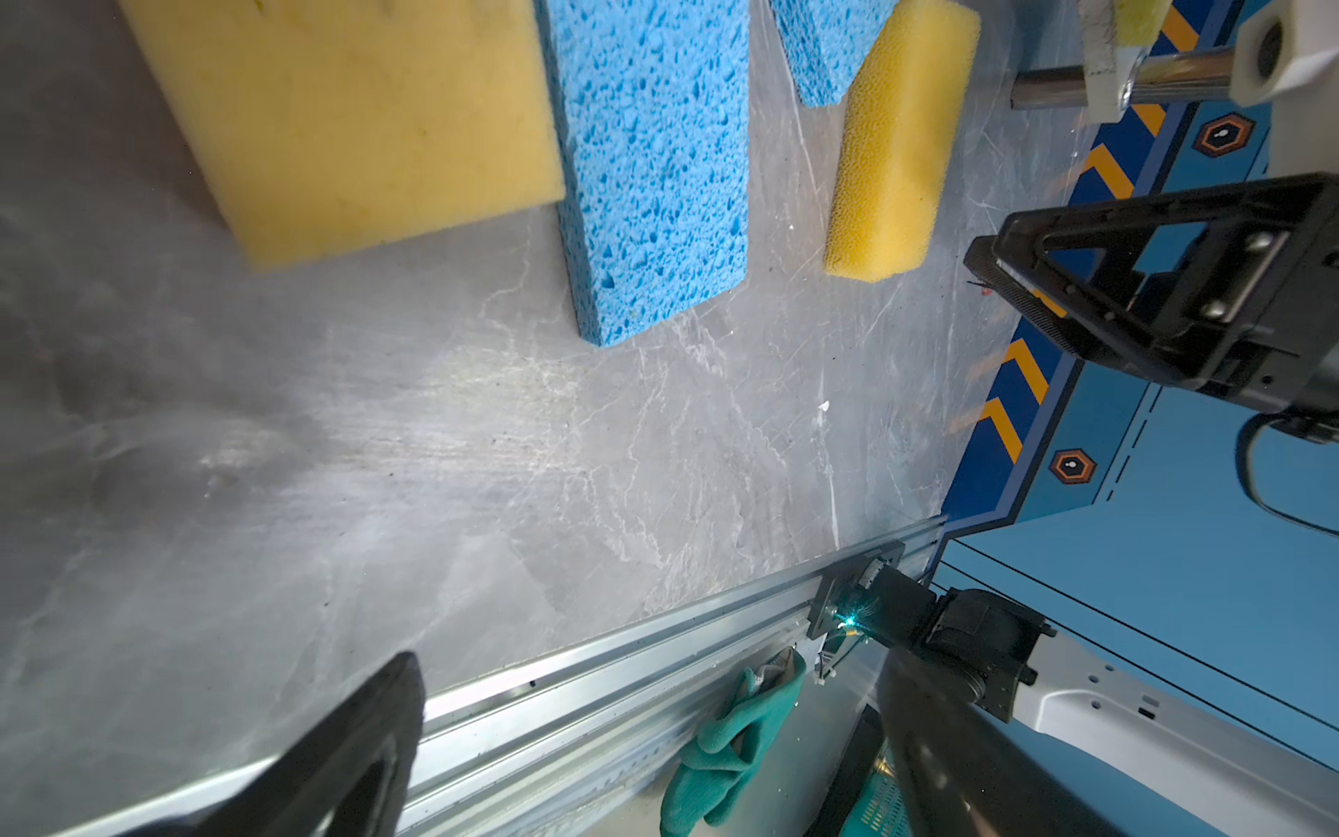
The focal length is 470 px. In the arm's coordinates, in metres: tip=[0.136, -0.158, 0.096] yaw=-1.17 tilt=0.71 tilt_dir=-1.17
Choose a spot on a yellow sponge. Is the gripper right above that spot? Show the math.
Yellow sponge: pixel (909, 88)
Going straight down, the gripper lands at: (468, 477)
Offset right in the picture ~ 0.207 m
Offset up in the picture ~ 0.115 m
Picture right, in the arm's axes = (cos(yaw), sin(yaw)) = (cos(-1.17), sin(-1.17)) = (0.390, -0.921)
Picture up, in the arm's axes = (-sin(yaw), cos(yaw)) = (0.921, 0.390)
Move = offset right * picture right + offset up * picture up = 0.207 * (0.390, -0.921) + 0.115 * (0.921, 0.390) = (0.187, -0.146) m
Target = tip + move = (0.136, -0.158) + (0.187, -0.146) = (0.323, -0.304) m
Distance to move = sqrt(0.187**2 + (-0.146)**2) = 0.237 m
Lined up (within 0.02 m)? 0.237 >= 0.02, so no
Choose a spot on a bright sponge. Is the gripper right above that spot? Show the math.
Bright sponge: pixel (648, 62)
Going straight down, the gripper lands at: (468, 477)
Offset right in the picture ~ 0.066 m
Offset up in the picture ~ 0.111 m
Picture right, in the arm's axes = (cos(yaw), sin(yaw)) = (cos(-1.17), sin(-1.17)) = (0.390, -0.921)
Picture up, in the arm's axes = (-sin(yaw), cos(yaw)) = (0.921, 0.390)
Move = offset right * picture right + offset up * picture up = 0.066 * (0.390, -0.921) + 0.111 * (0.921, 0.390) = (0.128, -0.017) m
Target = tip + move = (0.136, -0.158) + (0.128, -0.017) = (0.264, -0.175) m
Distance to move = sqrt(0.128**2 + (-0.017)**2) = 0.129 m
Lined up (within 0.02 m)? 0.129 >= 0.02, so no
